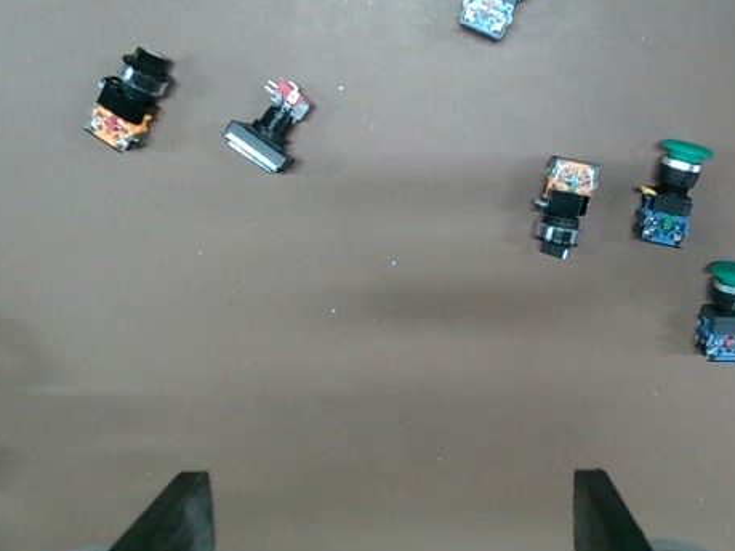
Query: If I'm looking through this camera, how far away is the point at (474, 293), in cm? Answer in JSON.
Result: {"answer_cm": 51.7}
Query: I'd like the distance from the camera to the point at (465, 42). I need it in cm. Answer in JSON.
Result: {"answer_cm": 45.9}
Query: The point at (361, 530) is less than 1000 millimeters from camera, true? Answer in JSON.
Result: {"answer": true}
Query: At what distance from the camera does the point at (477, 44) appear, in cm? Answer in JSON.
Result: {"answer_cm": 45.9}
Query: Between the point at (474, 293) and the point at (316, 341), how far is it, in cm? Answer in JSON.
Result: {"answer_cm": 14.4}
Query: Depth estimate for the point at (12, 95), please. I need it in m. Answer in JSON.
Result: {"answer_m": 0.519}
